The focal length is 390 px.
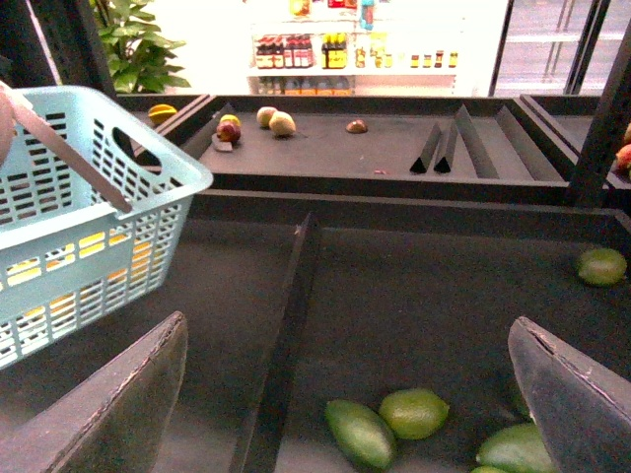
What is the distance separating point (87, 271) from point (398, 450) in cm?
39.5

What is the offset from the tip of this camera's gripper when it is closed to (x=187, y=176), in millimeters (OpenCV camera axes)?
(-156, -97, 353)

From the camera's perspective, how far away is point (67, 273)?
362 mm

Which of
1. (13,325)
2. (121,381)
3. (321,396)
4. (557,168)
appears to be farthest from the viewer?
(557,168)

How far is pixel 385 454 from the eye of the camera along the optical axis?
42.8cm

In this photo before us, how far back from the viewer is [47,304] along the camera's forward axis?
0.38 metres

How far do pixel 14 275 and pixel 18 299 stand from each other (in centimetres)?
2.8

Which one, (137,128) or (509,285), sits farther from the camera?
(509,285)

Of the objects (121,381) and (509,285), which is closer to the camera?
(121,381)

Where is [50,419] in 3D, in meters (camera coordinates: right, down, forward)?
(-0.043, 0.029, 0.064)

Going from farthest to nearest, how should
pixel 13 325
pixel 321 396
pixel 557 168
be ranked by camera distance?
pixel 557 168, pixel 321 396, pixel 13 325

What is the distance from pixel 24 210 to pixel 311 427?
0.48 metres

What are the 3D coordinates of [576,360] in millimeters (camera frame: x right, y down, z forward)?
(54, 25, 80)

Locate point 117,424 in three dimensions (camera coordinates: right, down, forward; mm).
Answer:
(-36, 33, 70)

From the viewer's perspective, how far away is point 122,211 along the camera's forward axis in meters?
0.35

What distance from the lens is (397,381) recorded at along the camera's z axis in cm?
55.0

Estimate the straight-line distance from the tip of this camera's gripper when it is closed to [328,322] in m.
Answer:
0.57

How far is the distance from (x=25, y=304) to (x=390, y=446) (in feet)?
1.29

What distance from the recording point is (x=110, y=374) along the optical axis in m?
0.07

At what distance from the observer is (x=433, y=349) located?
600 mm

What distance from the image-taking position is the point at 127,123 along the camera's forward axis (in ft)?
1.54

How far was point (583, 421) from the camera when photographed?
0.248 feet

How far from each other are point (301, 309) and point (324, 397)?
6.18 inches

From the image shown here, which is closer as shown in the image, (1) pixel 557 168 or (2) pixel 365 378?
(2) pixel 365 378

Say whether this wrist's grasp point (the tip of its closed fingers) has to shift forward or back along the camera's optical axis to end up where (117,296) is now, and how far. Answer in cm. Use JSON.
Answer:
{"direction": "forward", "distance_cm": 35.0}

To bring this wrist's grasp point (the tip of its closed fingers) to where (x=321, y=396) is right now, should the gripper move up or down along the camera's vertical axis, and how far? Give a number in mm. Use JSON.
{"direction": "down", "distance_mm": 190}

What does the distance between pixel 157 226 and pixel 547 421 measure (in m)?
0.40
